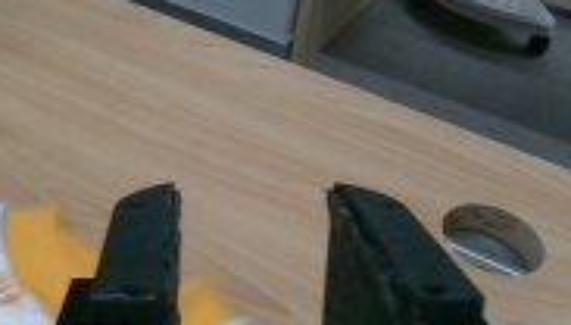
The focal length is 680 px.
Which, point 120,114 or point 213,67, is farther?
point 213,67

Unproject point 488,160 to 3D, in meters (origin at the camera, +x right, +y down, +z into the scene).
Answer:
(0.111, 0.000, 0.397)

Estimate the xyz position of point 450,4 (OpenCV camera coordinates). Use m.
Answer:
(0.400, -0.387, 1.767)

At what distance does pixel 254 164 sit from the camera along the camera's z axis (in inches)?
14.19

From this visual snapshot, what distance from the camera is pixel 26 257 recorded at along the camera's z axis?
0.263 meters

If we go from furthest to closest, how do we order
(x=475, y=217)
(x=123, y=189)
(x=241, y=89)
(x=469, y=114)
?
(x=469, y=114) > (x=241, y=89) > (x=475, y=217) > (x=123, y=189)

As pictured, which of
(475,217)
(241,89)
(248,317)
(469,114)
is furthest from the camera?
(469,114)

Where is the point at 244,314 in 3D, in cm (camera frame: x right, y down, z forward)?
(-1.7, 6.3, 28.0)

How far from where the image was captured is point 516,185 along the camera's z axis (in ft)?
1.254

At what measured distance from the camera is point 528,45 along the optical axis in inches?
69.32

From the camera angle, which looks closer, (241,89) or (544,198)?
(544,198)

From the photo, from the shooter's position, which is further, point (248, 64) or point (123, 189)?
point (248, 64)

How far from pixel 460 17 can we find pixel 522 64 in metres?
0.231

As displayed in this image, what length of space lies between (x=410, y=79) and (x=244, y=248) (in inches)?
50.85

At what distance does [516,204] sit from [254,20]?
117.0 cm

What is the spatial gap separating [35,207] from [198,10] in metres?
1.256

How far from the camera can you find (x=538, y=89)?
1597 mm

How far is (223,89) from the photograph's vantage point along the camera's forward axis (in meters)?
0.413

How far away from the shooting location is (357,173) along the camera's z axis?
369 millimetres

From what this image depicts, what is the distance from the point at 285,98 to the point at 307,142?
1.74 inches

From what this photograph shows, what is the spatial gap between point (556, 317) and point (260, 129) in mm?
175

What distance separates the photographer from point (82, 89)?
391 millimetres

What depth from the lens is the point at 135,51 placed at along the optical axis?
433 mm
